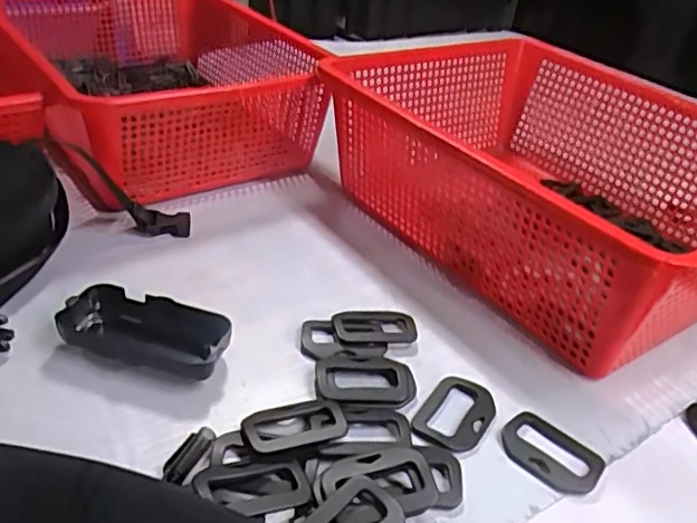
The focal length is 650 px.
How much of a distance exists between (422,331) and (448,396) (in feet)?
0.211

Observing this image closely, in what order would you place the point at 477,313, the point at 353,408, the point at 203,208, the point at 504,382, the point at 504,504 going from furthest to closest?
the point at 203,208, the point at 477,313, the point at 504,382, the point at 353,408, the point at 504,504

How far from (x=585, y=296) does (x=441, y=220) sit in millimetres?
143

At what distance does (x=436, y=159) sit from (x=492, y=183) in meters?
0.064

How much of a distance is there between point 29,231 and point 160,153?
0.148 meters

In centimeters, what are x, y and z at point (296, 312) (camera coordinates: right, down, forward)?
(-3.9, 3.8, 49.1)

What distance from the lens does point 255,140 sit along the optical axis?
2.067ft

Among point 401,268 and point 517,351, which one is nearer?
point 517,351

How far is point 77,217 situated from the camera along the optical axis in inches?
22.09

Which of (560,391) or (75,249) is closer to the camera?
(560,391)

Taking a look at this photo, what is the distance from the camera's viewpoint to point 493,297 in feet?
1.722

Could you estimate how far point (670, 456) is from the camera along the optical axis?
422 mm

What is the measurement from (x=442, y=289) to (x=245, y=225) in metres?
0.189

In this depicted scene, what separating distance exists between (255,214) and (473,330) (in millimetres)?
235

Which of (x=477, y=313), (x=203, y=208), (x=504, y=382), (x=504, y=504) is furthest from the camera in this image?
(x=203, y=208)

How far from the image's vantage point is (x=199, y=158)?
59.9 centimetres

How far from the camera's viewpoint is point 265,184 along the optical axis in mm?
664

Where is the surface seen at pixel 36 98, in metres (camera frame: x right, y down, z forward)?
(-0.241, -0.125, 0.504)

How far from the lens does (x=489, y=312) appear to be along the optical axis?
20.60 inches

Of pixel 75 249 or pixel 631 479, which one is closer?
pixel 631 479

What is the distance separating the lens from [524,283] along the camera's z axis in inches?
19.29

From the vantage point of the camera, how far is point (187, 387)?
413 millimetres

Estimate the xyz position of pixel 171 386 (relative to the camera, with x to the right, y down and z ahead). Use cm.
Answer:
(-11.2, 7.9, 41.4)
